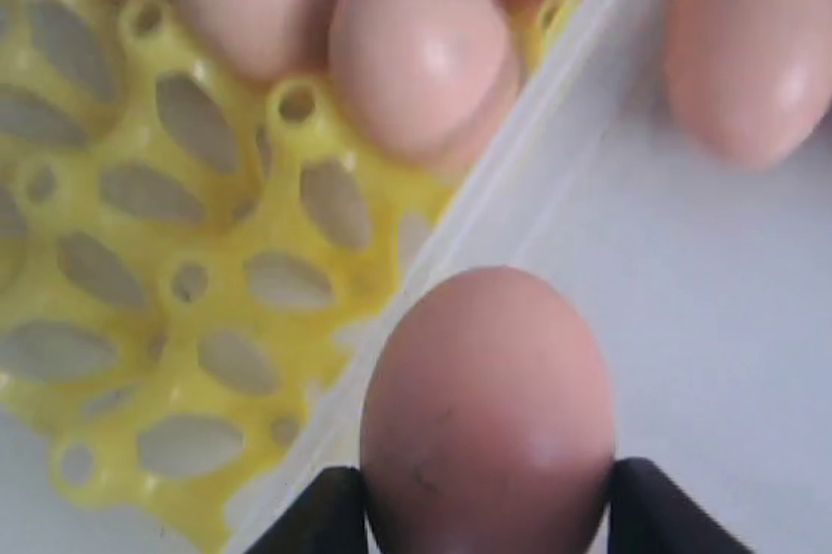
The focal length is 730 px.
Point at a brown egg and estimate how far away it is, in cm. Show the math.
Pixel: (429, 87)
Opposite edges: (333, 77), (520, 77)
Apparent span = 520 − 333 = 187 px
Real span ≈ 4.4 cm
Depth = focal length × real span ÷ apparent span = 730 × 4.4 ÷ 187 = 17.2 cm
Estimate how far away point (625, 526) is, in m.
0.109
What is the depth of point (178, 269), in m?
0.187
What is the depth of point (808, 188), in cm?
21.4
